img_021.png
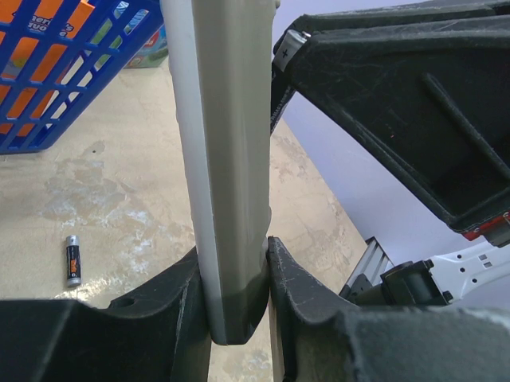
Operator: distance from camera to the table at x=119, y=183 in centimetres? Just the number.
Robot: 33.5
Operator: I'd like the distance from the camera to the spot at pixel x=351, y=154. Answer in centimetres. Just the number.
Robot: 77.3
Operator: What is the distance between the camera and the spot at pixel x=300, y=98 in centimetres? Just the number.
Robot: 80.8
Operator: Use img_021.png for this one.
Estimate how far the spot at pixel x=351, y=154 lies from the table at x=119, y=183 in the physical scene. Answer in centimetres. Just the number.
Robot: 58.5
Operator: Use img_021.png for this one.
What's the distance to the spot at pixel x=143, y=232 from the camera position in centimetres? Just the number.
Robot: 32.3
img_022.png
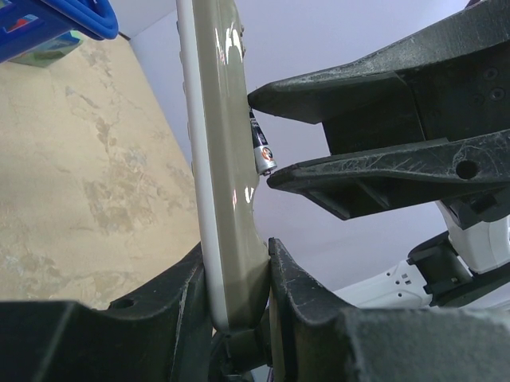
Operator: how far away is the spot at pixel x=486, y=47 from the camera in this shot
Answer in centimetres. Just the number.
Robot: 12.9
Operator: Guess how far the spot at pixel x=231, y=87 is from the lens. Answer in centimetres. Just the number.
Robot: 10.7
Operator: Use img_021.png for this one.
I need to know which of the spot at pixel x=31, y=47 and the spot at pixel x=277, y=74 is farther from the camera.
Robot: spot at pixel x=31, y=47
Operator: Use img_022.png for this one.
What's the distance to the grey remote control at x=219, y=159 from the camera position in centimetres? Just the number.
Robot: 10.2
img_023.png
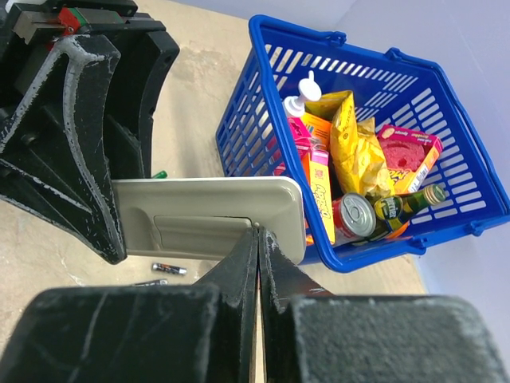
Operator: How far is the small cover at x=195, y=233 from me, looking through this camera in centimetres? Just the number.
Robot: 16.3
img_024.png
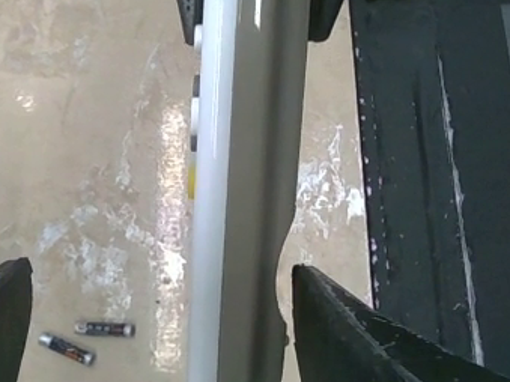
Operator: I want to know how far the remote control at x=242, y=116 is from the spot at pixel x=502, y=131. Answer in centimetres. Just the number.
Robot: 37.9
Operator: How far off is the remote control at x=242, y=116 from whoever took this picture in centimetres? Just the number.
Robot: 11.1
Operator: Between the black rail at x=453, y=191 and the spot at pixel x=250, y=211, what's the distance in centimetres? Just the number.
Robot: 34.8
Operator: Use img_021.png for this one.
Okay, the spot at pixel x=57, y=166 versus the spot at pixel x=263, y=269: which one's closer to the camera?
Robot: spot at pixel x=263, y=269
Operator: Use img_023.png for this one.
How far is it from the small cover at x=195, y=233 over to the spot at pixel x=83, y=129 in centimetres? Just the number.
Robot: 7.0
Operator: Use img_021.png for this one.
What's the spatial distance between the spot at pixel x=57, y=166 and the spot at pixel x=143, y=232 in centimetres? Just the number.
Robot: 10.3
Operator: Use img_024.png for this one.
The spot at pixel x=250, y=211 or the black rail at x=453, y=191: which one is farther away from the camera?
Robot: black rail at x=453, y=191
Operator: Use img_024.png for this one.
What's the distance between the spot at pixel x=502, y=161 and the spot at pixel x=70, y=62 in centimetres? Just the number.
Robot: 34.7
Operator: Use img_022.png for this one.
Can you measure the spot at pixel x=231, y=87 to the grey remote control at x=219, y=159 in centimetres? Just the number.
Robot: 2.6
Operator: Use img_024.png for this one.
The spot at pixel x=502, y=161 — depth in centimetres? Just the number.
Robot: 43.7
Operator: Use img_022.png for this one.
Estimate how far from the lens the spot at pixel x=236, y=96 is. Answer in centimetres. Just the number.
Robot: 11.1
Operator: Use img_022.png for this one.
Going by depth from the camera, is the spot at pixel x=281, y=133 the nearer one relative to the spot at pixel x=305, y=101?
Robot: No.
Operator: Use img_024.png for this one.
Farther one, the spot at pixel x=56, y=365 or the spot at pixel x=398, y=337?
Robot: spot at pixel x=56, y=365
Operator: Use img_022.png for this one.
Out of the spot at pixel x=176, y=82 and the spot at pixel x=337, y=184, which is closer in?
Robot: spot at pixel x=337, y=184
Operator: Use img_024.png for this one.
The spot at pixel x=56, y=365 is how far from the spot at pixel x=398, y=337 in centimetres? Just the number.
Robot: 37.0
